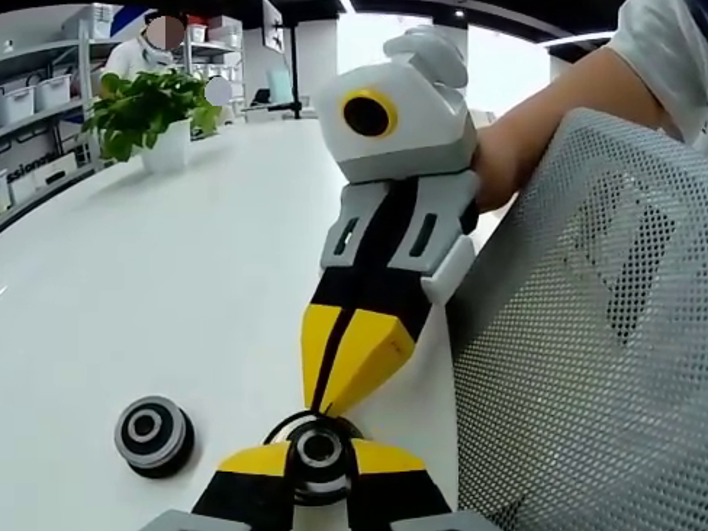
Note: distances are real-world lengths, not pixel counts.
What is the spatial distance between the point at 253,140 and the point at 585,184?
103.1 centimetres

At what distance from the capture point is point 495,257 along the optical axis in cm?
21.7

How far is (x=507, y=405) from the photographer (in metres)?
0.157

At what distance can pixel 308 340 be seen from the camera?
130 millimetres

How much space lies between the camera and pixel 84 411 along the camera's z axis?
12.3cm

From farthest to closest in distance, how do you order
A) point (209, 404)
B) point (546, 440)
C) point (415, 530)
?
point (209, 404) > point (546, 440) > point (415, 530)

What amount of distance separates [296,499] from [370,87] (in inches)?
7.32

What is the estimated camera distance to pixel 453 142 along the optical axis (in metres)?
0.133

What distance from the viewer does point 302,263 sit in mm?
276

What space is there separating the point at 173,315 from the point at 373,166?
0.596ft

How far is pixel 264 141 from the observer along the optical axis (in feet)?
2.994

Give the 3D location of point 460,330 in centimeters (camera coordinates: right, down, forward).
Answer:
(8.6, 5.0, 23.4)

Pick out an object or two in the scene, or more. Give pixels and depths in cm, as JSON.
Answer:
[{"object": "wheel", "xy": [318, 450], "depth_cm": 11.3}]

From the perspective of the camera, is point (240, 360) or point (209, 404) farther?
point (240, 360)

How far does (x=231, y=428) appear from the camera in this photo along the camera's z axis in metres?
0.135

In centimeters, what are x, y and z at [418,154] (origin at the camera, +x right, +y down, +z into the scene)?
(3.3, -5.6, 14.6)

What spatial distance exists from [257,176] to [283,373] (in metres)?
0.453

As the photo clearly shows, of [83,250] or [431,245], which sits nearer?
[431,245]
